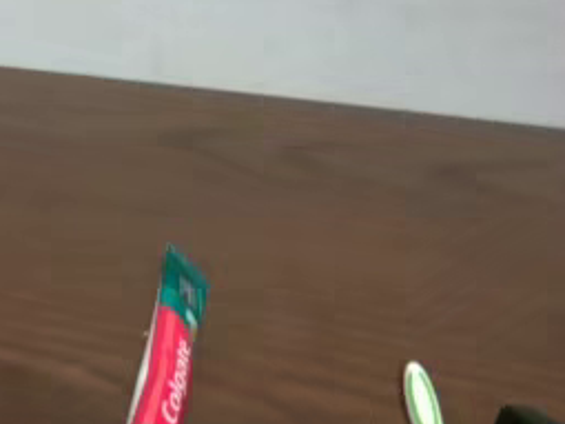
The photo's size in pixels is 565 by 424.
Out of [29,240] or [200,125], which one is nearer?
[29,240]

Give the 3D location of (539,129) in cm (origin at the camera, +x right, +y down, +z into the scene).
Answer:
(20.4, -6.8, 64.3)

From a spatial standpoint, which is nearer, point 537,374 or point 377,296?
point 537,374

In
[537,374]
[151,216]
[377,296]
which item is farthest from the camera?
[151,216]

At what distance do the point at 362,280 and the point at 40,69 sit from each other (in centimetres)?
34.7

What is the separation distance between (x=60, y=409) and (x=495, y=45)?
1.493ft

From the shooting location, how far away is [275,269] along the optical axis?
417 mm

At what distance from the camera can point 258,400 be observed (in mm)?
332

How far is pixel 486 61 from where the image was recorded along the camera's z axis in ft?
2.016

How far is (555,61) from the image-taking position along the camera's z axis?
61.8 cm

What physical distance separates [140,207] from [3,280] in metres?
0.109

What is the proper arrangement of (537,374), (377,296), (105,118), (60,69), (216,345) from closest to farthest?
(216,345), (537,374), (377,296), (105,118), (60,69)

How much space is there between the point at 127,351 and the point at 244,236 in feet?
0.406

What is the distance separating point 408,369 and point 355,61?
0.321 m

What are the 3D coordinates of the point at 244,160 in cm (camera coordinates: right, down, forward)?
(-2.9, -3.6, 51.9)

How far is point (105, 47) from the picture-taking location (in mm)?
589

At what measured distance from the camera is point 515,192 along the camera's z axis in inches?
21.41

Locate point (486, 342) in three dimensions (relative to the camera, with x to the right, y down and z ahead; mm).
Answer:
(100, 66, 397)

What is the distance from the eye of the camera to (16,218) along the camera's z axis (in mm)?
414

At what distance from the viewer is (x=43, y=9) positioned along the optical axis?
1.863 ft

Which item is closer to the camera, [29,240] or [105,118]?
[29,240]

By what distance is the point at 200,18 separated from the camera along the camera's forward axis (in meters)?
0.581

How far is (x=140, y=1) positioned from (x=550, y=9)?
0.314m
